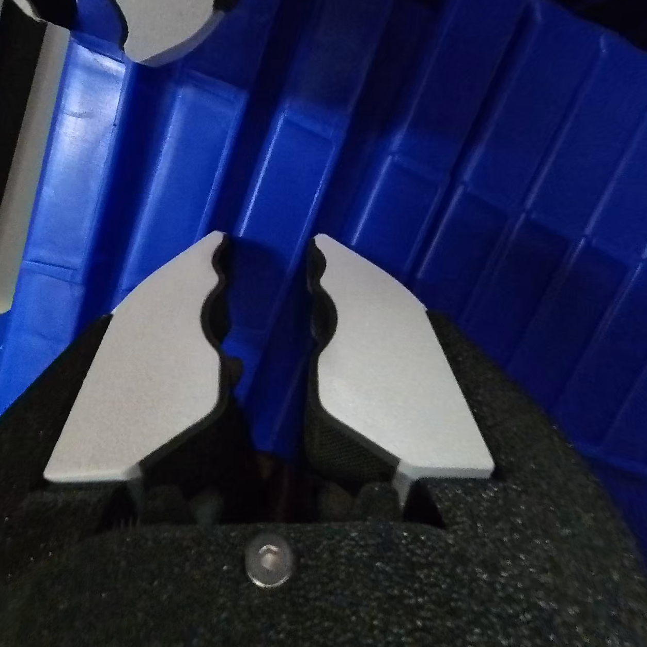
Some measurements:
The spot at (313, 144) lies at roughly 0.134 m from the camera.
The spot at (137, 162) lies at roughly 0.128 m from the camera.
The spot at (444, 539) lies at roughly 0.058 m from the camera.
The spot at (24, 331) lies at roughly 0.138 m from the camera.
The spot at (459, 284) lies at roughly 0.164 m from the camera.
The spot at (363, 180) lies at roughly 0.146 m from the camera.
